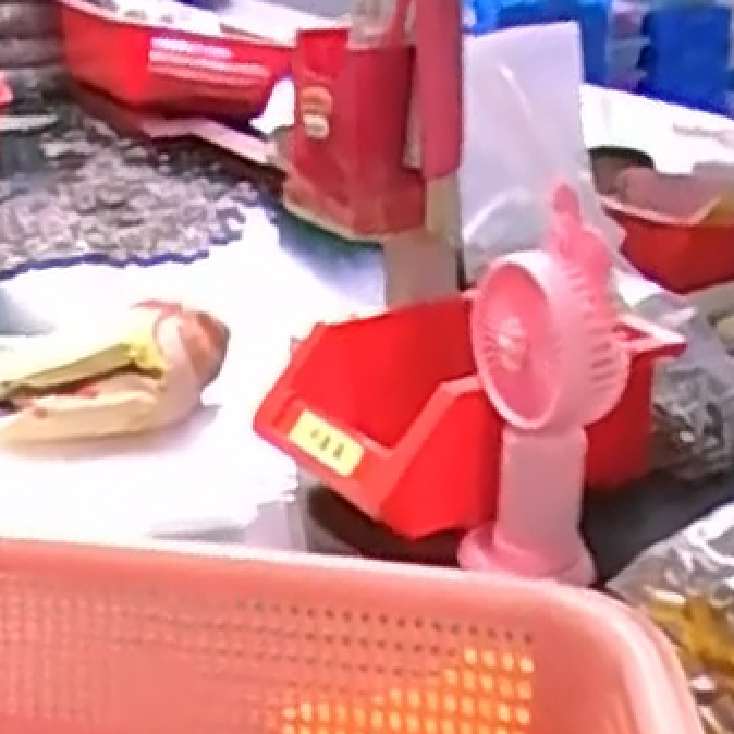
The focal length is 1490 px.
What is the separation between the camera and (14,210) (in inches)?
51.24

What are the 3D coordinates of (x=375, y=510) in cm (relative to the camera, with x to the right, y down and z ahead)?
(0.4, 6.5, 68.0)

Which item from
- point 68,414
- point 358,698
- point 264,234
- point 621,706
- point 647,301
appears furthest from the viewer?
point 264,234

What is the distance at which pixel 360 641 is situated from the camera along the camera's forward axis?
50.7cm

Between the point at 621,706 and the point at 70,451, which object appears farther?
the point at 70,451

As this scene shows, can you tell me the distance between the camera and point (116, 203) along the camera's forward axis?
4.416ft

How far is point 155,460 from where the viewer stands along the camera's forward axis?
2.614ft

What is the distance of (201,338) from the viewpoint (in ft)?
2.706

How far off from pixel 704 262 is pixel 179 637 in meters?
0.630

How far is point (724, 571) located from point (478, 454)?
8.04 inches

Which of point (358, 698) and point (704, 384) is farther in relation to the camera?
point (704, 384)

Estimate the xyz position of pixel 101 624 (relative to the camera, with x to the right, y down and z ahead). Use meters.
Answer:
(-0.092, 0.089, 0.520)

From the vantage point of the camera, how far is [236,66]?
65.42 inches

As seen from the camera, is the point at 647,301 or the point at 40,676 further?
the point at 647,301

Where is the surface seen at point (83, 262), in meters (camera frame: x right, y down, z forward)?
(-0.221, -0.082, 1.163)

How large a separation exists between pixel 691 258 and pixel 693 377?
26.4 cm

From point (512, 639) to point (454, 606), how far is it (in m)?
0.022

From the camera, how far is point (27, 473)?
0.783 meters

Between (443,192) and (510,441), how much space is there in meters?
0.165

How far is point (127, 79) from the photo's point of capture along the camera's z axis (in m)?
1.705

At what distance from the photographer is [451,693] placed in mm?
504

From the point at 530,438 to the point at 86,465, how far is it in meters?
0.252

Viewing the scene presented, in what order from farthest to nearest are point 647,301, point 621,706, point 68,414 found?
point 647,301 → point 68,414 → point 621,706
